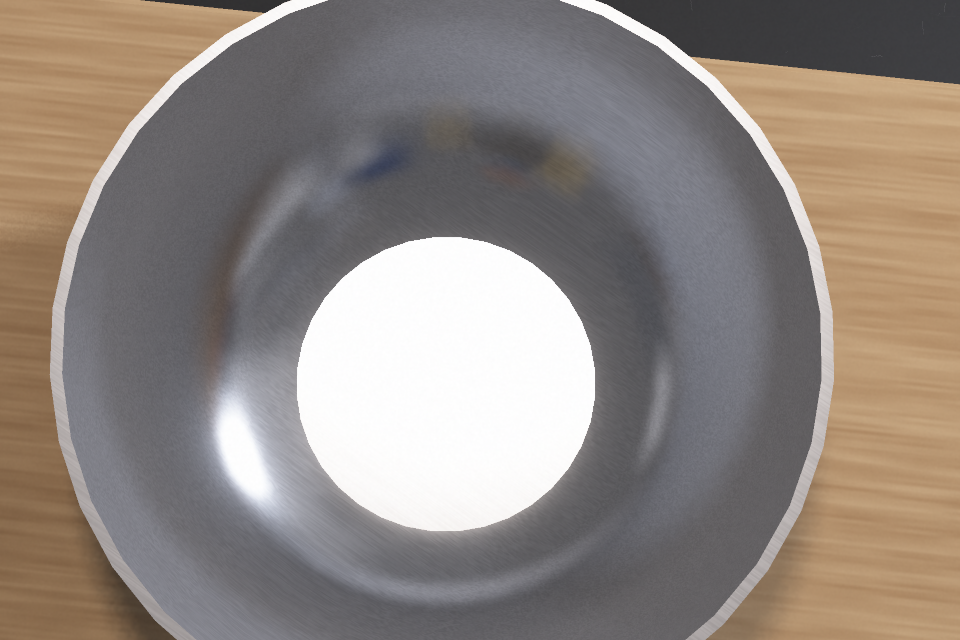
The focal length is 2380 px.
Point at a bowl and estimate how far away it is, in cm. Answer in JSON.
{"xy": [442, 333], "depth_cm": 63.3}
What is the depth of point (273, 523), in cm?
61.6
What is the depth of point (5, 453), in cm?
63.1
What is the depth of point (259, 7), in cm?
156.2
